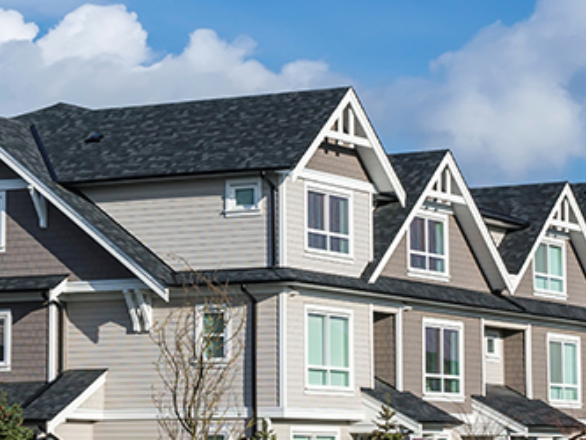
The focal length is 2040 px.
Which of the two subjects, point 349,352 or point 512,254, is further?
point 512,254

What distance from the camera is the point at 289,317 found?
38.8m

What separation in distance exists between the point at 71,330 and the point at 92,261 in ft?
5.17

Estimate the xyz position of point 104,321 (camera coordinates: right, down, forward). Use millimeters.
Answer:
(-3671, 1976, 39624)

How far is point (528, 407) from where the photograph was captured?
153ft

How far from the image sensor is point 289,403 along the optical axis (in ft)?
126

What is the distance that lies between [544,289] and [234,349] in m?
13.4

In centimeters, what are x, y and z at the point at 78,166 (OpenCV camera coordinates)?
(-436, -109, 4121)

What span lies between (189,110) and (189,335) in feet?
19.8

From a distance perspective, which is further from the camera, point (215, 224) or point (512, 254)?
point (512, 254)

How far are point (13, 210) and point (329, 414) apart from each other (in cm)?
741

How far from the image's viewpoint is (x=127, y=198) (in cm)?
4056

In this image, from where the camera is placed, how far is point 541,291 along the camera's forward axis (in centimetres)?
5015

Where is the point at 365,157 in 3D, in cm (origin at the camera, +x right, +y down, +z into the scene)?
(148, -129, 4213)

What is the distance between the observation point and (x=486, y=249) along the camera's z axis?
46.6 metres

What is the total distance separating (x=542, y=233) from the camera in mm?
49172

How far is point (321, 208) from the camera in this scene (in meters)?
40.7

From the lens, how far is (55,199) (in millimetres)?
39248

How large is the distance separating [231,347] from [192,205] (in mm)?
2938

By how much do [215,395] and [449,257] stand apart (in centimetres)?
1081

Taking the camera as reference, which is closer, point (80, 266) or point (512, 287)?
point (80, 266)
